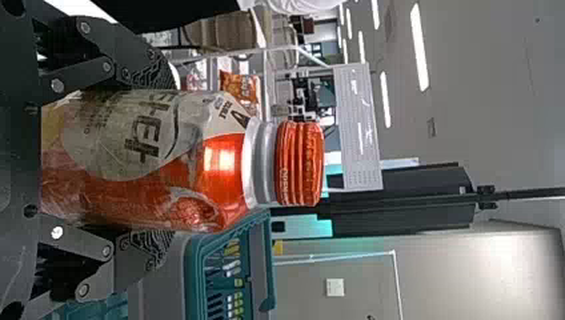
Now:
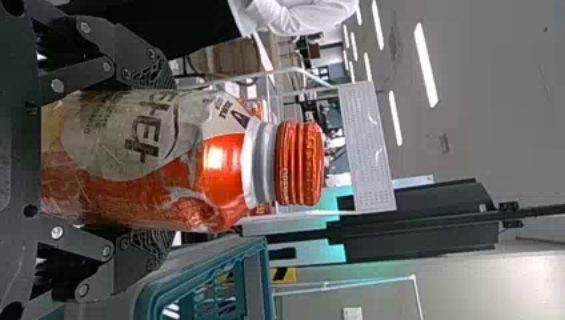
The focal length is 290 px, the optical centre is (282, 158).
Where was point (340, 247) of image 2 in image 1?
[328, 222]
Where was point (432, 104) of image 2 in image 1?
[422, 87]
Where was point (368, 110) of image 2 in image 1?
[361, 92]
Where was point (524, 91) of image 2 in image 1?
[511, 79]
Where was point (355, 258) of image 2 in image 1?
[340, 233]
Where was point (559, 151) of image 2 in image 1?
[536, 139]
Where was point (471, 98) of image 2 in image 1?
[460, 83]
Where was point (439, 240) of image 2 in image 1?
[420, 219]
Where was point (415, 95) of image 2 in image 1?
[406, 77]
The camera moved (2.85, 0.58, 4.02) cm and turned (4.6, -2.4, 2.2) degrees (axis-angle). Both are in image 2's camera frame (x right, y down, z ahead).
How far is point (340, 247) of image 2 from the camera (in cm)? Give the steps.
Match in image 1: (328, 222)
Lens distortion: small
With the camera's turn undone = (328, 222) rotated by (-4.6, 2.4, -2.2) degrees = (345, 245)
Parallax in x = 345 − 340 = 5 px, too small to triangulate
Depth ≈ 211.1 cm
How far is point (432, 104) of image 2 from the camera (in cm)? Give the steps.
Match in image 1: (422, 87)
Lens distortion: small
With the camera's turn undone = (422, 87) rotated by (-4.6, 2.4, -2.2) degrees = (432, 104)
Parallax in x = 432 − 432 = 0 px, too small to triangulate
Depth ≈ 406.5 cm
